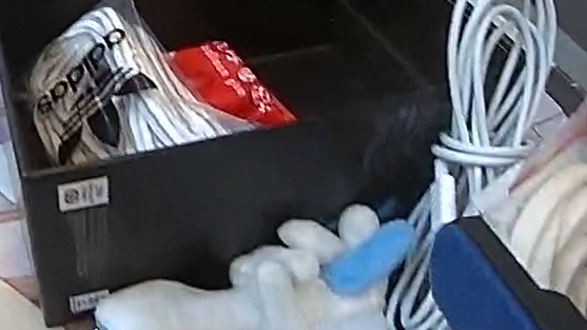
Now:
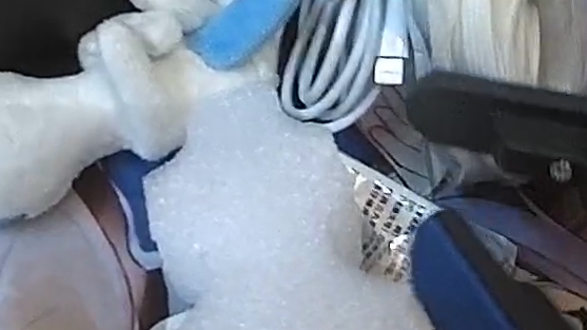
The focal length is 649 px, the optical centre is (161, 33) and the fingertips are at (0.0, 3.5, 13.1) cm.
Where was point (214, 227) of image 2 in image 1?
out of view
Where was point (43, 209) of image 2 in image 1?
out of view
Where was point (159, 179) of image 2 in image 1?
out of view
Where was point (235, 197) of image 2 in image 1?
out of view
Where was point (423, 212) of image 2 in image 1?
out of view
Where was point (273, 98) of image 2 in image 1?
[381, 320]
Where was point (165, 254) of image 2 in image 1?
out of view
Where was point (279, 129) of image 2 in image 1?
out of view
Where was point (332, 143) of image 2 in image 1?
out of view
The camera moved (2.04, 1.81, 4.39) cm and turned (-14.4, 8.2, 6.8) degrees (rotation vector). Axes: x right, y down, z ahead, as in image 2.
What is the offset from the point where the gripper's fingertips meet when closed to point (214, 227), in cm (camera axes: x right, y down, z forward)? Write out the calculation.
Same point in image 1: out of view, so can't triangulate
Depth by eye ≈ 11.1 cm
Right of the camera = (x − centre x) × depth / focal length = (214 − 161) × 11.1 / 649 = 0.9 cm
Down from the camera = (y − centre y) × depth / focal length = (227 − 33) × 11.1 / 649 = 3.3 cm
From the fingertips = (right, down, depth) − fingertips = (0.9, 3.3, 11.1) − (0.0, 3.5, 13.1) = (0.9, -0.2, -2.0) cm
Is that point where the fingertips would close? yes
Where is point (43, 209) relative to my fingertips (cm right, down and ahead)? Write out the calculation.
Same point in image 1: out of view, so can't triangulate
Depth by eye ≈ 14.7 cm
Right of the camera ≈ -2.8 cm
Down from the camera ≈ 4.1 cm
From the fingertips = (right, down, depth) − fingertips = (-2.8, 4.1, 14.7) − (0.0, 3.5, 13.1) = (-2.8, 0.6, 1.6) cm
Is that point where the fingertips would close? maybe
